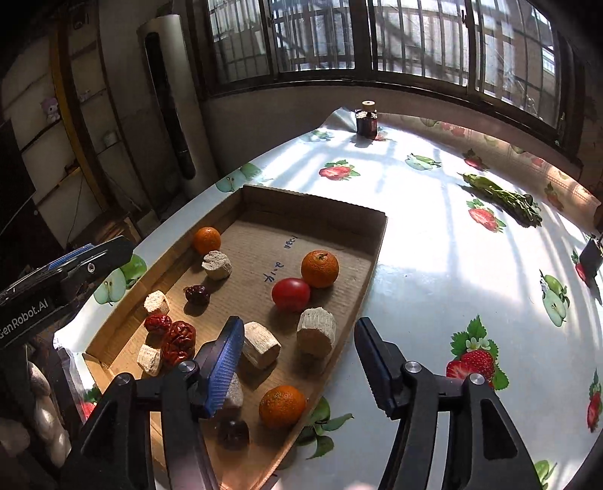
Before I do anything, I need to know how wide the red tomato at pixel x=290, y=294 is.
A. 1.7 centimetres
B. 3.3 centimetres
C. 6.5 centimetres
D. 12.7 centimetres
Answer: B
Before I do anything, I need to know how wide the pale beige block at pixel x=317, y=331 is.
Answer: 2.9 centimetres.
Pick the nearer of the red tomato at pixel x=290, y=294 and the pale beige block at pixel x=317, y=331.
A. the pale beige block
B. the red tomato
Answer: A
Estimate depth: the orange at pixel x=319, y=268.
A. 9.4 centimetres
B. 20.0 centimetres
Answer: B
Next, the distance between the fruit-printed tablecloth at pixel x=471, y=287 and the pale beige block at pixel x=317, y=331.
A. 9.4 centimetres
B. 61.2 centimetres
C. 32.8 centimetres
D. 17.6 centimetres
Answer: D
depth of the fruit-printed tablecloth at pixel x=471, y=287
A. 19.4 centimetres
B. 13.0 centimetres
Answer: A
